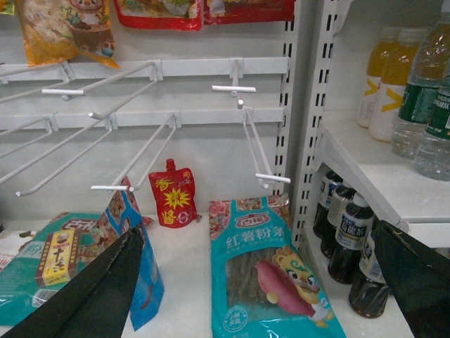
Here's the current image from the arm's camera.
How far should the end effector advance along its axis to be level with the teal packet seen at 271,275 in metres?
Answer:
0.257 metres.
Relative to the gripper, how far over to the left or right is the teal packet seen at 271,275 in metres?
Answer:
Right by 0.062 metres.
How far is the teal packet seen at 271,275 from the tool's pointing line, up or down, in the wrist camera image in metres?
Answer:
Down by 0.326 metres.
